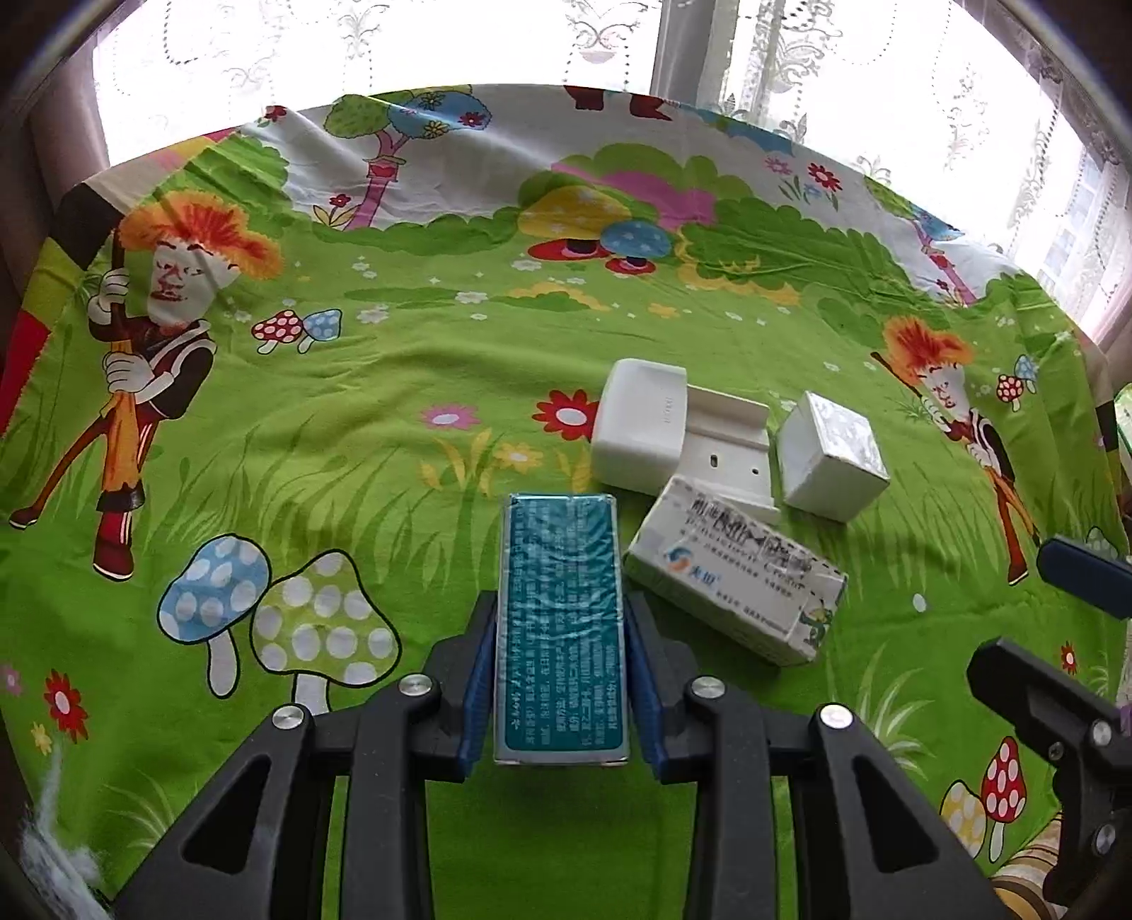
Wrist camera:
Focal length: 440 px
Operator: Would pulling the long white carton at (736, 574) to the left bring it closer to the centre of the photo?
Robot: Yes.
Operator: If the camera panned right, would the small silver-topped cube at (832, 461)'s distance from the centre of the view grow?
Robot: No.
